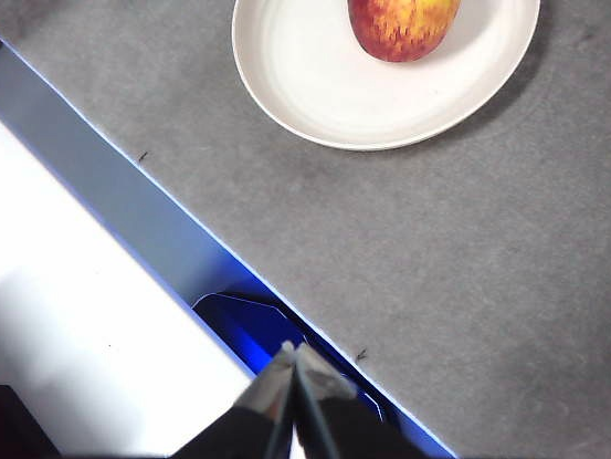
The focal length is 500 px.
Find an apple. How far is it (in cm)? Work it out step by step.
Pixel: (396, 30)
Edge pixels: (354, 30), (446, 30)
Span in pixels = 446 - 354 = 92 px
Actual span: about 5.6 cm
Distance from the camera = focal length * actual span / span in pixels = 500 * 5.6 / 92 = 30.4 cm
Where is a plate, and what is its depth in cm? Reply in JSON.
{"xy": [305, 69], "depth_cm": 35.9}
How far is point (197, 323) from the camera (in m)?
0.344
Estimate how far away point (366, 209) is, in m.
0.331
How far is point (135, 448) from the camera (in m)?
0.339
